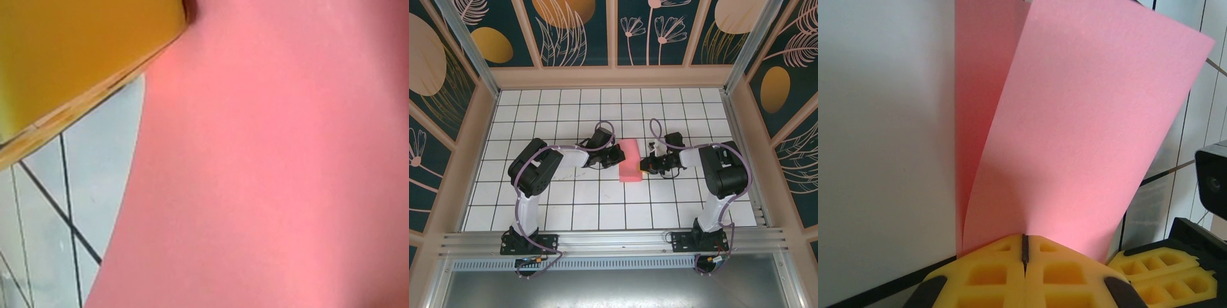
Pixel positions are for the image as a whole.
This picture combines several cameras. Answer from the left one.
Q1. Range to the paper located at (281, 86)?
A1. 9.5cm

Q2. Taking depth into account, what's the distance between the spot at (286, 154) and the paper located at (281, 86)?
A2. 1.1cm

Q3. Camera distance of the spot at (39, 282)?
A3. 32.5cm

